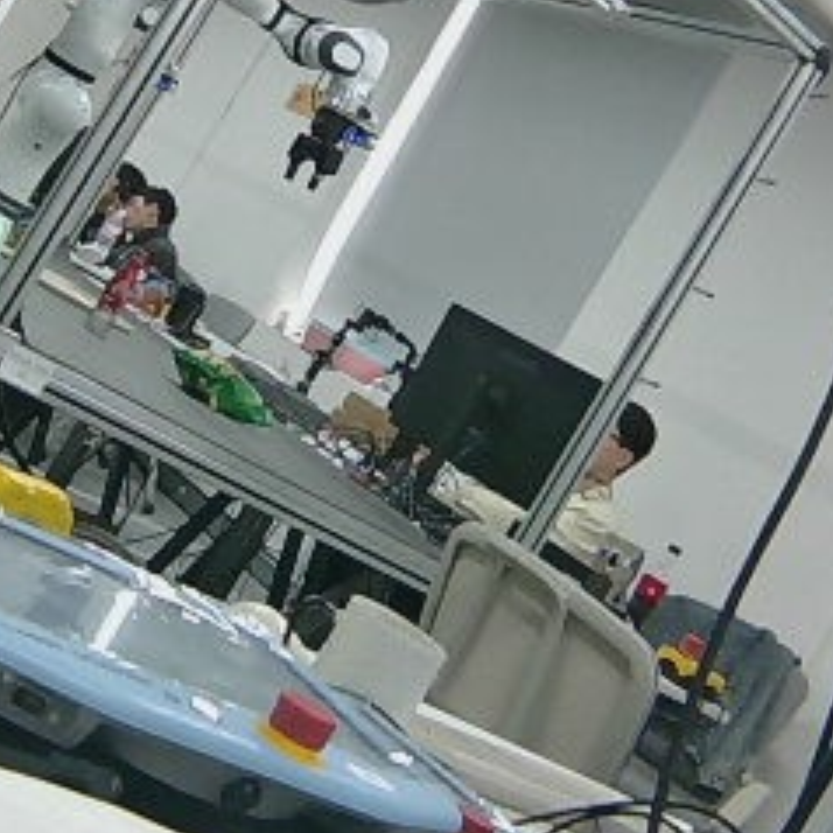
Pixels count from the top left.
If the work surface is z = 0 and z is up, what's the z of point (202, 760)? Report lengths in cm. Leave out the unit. 0.0
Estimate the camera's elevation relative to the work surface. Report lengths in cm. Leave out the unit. 19.9
